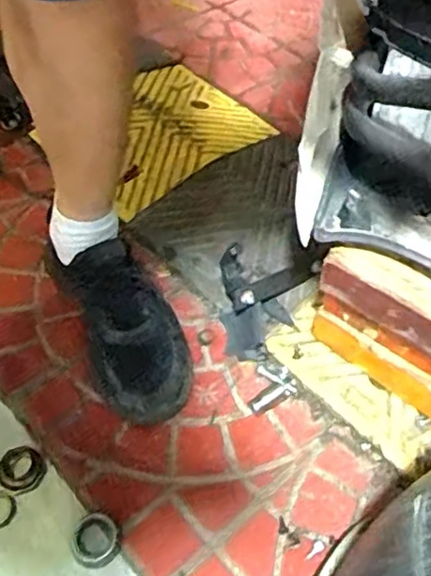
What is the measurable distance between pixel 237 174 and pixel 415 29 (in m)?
0.389

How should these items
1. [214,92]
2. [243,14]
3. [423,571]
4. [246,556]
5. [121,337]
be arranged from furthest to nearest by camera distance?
[243,14], [214,92], [121,337], [246,556], [423,571]

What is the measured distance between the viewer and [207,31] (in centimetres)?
115.5

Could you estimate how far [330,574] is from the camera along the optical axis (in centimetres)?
55.6

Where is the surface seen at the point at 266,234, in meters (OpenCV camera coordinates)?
(0.065, -0.068, 0.811)

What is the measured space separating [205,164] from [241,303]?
260 mm

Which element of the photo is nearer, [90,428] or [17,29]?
[17,29]

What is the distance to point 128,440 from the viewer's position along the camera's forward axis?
0.656 m

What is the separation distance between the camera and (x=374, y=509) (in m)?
0.627

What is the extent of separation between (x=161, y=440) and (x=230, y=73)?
0.659 m

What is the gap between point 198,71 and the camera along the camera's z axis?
1.059 m

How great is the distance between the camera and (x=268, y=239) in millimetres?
809

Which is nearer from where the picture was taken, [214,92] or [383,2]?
[383,2]

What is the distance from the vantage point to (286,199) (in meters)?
0.849

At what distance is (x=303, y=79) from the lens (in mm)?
1052

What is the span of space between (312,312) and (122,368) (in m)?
0.240

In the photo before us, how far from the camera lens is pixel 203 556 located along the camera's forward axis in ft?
1.976

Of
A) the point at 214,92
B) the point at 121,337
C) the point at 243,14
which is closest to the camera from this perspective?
the point at 121,337

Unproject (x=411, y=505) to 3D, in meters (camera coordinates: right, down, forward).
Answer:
(0.142, 0.157, 0.472)

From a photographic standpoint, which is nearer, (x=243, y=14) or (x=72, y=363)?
(x=72, y=363)

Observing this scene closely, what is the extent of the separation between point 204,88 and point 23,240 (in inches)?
15.62

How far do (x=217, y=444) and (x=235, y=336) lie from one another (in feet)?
0.409

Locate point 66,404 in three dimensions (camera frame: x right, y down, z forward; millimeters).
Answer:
(-150, 117, 661)
